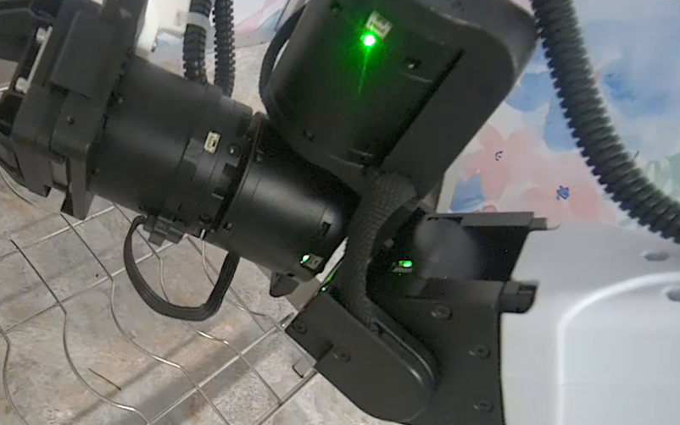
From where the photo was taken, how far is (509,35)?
0.642 feet

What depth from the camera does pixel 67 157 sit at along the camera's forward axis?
18.5 cm

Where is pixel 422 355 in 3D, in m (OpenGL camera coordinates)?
(0.027, -0.049, -0.222)

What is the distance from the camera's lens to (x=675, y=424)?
0.699ft

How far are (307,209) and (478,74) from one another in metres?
0.076

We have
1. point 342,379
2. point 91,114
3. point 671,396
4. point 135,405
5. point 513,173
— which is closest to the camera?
point 91,114

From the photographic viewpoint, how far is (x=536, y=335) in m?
0.213

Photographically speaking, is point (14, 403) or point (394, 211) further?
point (14, 403)

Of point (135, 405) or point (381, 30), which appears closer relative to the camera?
point (381, 30)

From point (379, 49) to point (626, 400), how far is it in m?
0.129

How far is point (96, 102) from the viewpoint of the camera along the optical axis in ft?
0.620

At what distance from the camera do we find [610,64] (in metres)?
0.620

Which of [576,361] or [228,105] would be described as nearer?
[576,361]

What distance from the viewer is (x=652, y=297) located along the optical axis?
20.3 cm

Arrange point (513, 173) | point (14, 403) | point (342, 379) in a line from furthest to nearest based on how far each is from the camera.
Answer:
point (513, 173) > point (14, 403) > point (342, 379)

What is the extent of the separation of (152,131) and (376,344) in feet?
0.371

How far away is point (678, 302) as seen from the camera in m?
0.202

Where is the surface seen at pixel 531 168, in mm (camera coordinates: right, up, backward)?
(173, 35, -672)

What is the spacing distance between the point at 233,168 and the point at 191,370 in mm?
180

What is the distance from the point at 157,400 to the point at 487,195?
1.513 ft

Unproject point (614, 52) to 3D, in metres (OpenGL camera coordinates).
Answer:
(0.215, 0.122, -0.617)

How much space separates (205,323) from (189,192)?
0.610 feet

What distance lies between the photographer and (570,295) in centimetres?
20.9
